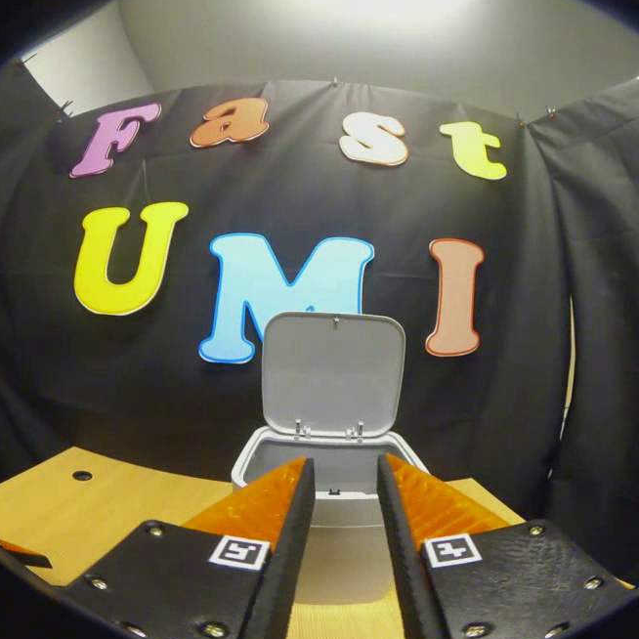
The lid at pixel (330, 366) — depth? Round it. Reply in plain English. Seen from the camera, the lid at pixel (330, 366) lies at a depth of 0.41 meters.
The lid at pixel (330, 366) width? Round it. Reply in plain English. The width across the lid at pixel (330, 366) works out to 0.19 meters.
